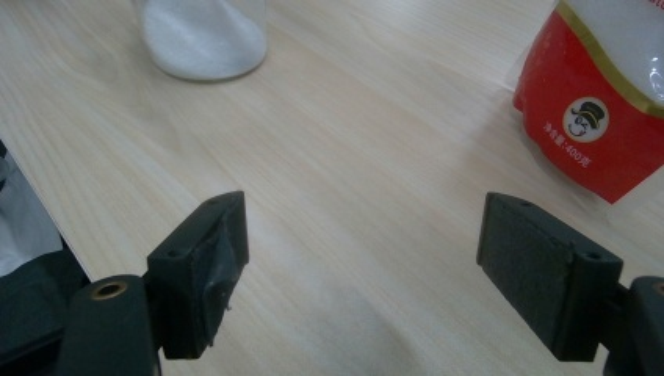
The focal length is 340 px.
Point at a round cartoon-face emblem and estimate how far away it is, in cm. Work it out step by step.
Pixel: (586, 113)
Opposite edges: (585, 97), (585, 141)
Size in pixels = 141 - 97 = 44 px
True size ≈ 2.2 cm
Depth = focal length · true size / size in pixels = 340 · 2.2 / 44 = 17.0 cm
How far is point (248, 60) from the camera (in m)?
0.224
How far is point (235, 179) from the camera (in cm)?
17.3
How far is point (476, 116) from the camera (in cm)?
22.7
